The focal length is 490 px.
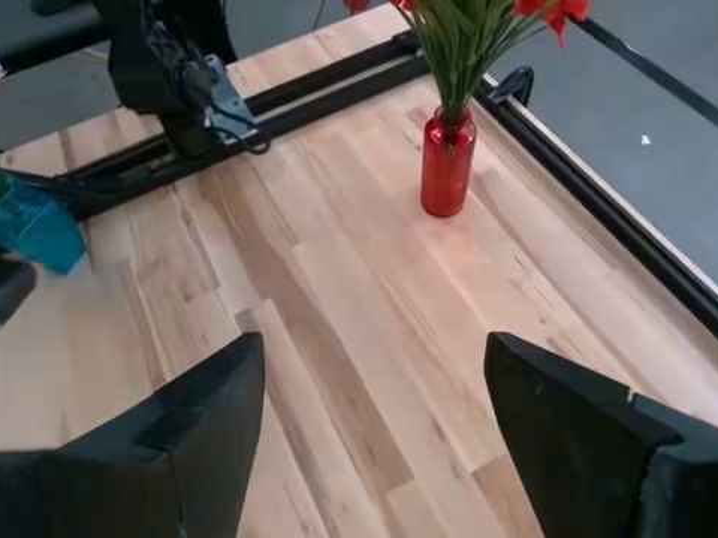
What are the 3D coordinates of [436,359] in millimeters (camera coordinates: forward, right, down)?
(482, 75, 89)

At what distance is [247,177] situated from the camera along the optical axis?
2.035 ft

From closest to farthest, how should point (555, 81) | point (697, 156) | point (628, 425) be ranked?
point (628, 425) < point (697, 156) < point (555, 81)

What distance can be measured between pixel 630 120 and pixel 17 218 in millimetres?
1958

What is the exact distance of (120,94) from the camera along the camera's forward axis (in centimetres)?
52.0

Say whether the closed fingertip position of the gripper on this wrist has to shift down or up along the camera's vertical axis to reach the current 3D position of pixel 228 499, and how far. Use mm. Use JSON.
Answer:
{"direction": "down", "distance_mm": 19}

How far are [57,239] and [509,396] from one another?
0.575 m

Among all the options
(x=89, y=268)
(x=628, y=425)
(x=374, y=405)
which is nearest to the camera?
(x=628, y=425)

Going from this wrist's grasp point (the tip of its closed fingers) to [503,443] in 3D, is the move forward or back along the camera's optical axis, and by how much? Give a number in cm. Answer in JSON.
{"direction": "forward", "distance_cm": 32.9}

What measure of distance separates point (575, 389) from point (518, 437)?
0.020m

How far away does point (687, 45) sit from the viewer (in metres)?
2.002

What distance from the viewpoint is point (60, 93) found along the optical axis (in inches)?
79.07

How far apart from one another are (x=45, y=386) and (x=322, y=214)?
13.85 inches

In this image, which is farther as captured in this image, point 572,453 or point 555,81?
point 555,81

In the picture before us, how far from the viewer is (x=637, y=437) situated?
63 millimetres

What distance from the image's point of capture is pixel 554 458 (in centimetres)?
8.0

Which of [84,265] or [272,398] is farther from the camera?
[84,265]

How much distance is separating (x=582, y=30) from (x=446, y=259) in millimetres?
2050

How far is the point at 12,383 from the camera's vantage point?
49.2cm

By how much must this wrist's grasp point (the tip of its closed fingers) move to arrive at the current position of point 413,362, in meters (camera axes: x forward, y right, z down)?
(0.372, 0.047, 0.073)

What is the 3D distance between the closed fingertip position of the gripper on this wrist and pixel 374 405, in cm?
36.9

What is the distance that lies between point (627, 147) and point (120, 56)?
5.740 feet

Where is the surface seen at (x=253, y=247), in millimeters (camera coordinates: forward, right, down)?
(564, -124, -25)

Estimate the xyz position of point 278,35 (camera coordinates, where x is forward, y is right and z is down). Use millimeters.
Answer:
(2183, -365, -1063)

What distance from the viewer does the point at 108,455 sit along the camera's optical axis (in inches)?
2.14

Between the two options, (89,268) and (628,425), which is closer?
(628,425)

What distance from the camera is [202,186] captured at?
0.618m
